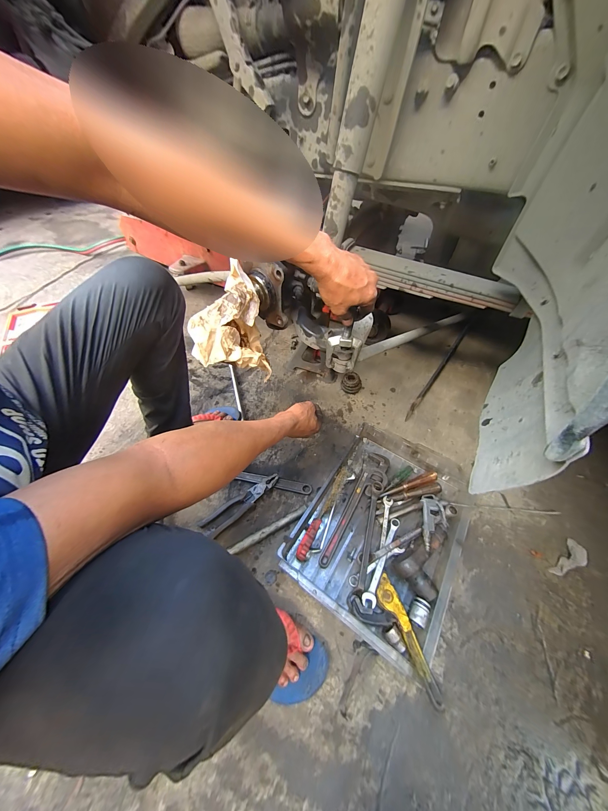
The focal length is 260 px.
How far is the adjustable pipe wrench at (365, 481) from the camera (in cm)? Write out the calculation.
Edges: (377, 454), (326, 568)
Real size across the line of sight: about 32.2 cm
Size in the image = sqrt((377 - 326)^2 + (568 - 454)^2) = 125 px
Depth = focal length * real size / size in the image = 260 * 32.2 / 125 = 67.0 cm
